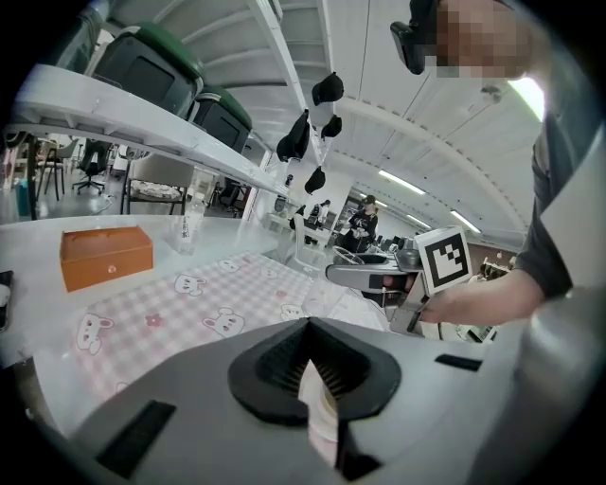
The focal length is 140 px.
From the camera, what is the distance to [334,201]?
15.211 ft

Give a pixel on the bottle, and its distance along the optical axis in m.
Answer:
(185,227), 0.400 m

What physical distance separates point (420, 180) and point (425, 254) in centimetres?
410.3

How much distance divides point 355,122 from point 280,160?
8.401 feet

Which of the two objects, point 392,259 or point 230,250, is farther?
point 230,250

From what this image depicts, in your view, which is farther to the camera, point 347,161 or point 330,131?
point 347,161

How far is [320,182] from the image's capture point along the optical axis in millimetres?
1308

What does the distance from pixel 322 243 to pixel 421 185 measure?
345.3 cm

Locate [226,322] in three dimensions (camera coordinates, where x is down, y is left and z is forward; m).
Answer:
(0.177, 0.177, 0.277)

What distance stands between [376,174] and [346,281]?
14.702ft

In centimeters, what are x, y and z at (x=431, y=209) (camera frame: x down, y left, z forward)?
(-113.3, -408.0, 364.7)

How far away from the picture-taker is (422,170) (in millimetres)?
2391

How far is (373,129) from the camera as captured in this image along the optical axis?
2034mm

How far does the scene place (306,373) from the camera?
0.757 feet

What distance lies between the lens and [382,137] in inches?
84.73

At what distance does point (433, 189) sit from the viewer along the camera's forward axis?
2.79 m

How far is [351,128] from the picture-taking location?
2.28 meters

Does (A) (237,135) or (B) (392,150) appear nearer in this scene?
(A) (237,135)
